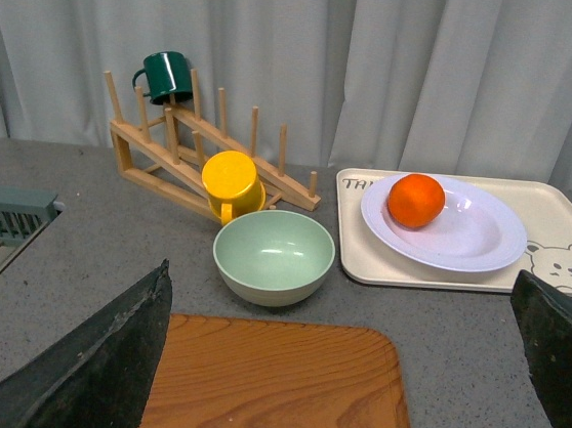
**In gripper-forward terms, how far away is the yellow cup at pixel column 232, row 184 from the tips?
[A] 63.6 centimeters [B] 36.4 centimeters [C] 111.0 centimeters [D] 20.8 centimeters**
B

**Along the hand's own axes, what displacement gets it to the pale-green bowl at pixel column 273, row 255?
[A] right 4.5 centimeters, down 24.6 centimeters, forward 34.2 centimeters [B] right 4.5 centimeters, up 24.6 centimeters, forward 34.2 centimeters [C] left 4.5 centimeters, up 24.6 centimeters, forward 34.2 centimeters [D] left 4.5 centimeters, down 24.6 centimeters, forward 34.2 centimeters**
D

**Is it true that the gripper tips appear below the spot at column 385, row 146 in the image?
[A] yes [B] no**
A

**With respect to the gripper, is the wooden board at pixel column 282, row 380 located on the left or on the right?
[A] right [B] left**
B

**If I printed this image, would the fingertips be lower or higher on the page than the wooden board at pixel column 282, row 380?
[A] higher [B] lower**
A

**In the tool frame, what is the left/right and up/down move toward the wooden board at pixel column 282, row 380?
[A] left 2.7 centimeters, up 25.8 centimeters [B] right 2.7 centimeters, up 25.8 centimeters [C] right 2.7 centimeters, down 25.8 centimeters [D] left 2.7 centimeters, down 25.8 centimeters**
D

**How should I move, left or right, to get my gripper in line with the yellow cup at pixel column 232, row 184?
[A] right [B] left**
B

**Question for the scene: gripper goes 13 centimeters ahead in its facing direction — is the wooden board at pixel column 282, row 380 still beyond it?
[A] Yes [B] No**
A

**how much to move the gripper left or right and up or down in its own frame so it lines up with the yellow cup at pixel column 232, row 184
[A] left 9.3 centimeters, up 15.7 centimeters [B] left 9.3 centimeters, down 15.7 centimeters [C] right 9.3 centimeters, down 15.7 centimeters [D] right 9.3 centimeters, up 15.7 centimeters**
B

